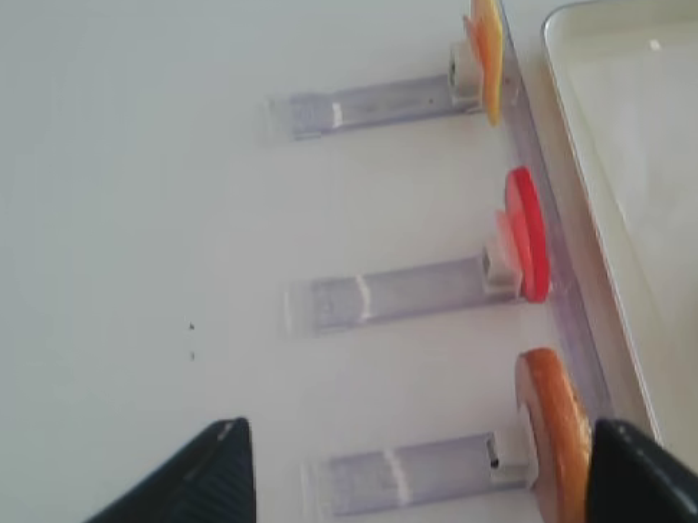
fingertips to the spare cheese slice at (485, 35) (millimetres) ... 372
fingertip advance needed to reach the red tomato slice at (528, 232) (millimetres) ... 267
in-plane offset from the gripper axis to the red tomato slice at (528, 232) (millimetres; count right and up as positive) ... (64, -44)
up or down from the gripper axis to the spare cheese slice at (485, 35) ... up
